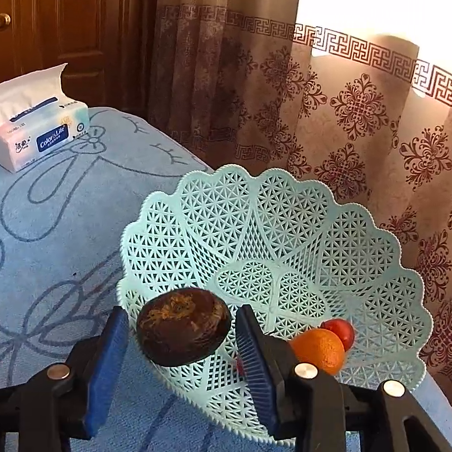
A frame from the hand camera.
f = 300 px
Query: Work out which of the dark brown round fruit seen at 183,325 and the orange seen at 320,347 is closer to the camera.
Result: The dark brown round fruit.
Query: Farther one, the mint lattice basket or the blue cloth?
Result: The mint lattice basket.
